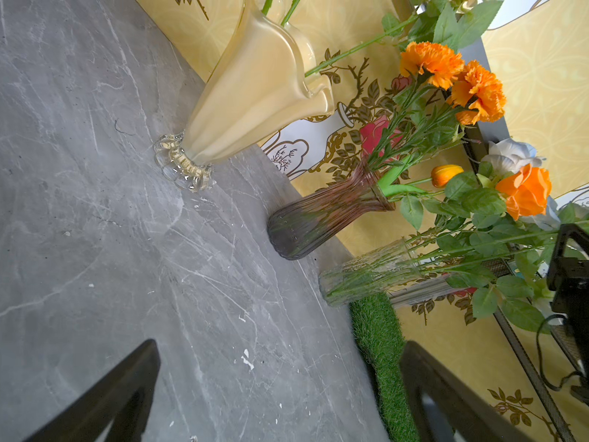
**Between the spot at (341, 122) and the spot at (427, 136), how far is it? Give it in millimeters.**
Approx. 256mm

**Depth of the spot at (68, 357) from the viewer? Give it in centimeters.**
Approx. 18.3cm

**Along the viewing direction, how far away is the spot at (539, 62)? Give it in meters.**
Approx. 0.510m

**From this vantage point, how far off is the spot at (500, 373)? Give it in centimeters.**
Approx. 69.3cm

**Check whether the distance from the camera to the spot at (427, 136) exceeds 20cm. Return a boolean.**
True

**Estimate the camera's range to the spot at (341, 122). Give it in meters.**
Approx. 0.601m

